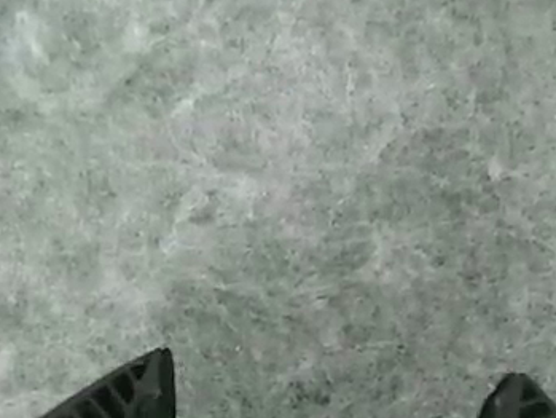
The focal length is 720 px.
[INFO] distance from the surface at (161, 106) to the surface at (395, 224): 5.8 cm
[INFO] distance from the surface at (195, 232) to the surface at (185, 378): 3.2 cm
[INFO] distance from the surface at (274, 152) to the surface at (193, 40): 3.1 cm
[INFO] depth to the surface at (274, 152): 16.2 cm
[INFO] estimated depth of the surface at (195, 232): 15.6 cm
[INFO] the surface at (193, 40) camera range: 16.3 cm
